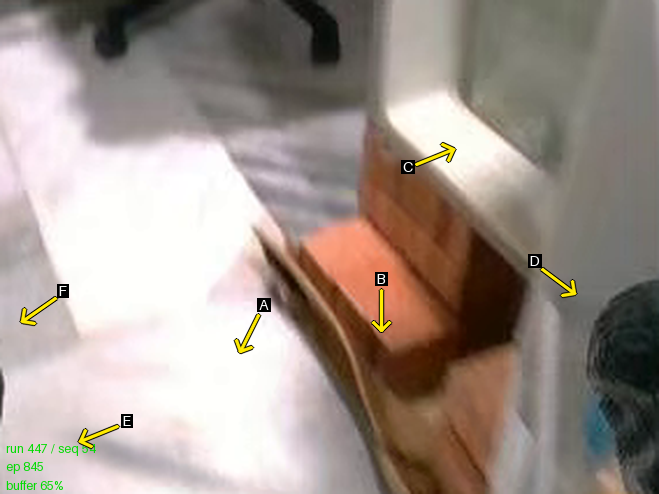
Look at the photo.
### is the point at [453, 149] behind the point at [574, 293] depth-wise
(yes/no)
Yes.

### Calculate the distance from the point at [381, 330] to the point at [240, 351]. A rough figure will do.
The Euclidean distance from the point at [381, 330] to the point at [240, 351] measures 18 centimetres.

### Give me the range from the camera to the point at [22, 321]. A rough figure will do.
In camera coordinates, the point at [22, 321] has a depth of 112 centimetres.

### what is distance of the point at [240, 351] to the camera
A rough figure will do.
The point at [240, 351] appears at a camera distance of 109 centimetres.

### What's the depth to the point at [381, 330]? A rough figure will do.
Looking through the camera, the point at [381, 330] is about 103 centimetres away.

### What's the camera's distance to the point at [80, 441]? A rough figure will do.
The image puts the point at [80, 441] at a depth of 100 centimetres.

